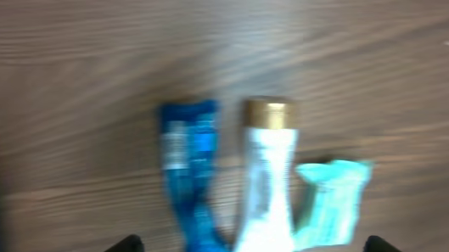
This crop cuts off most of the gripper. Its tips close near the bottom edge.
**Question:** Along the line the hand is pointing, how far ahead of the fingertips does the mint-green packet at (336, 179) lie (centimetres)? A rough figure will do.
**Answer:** 18 centimetres

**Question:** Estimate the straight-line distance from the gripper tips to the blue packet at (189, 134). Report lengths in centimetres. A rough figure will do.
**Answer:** 19 centimetres

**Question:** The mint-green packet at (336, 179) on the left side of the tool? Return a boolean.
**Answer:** false

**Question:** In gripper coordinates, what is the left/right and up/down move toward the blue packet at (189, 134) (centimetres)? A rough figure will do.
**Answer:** left 6 centimetres; down 3 centimetres

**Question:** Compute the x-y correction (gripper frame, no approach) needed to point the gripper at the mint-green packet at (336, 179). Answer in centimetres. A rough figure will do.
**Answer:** right 9 centimetres; down 8 centimetres

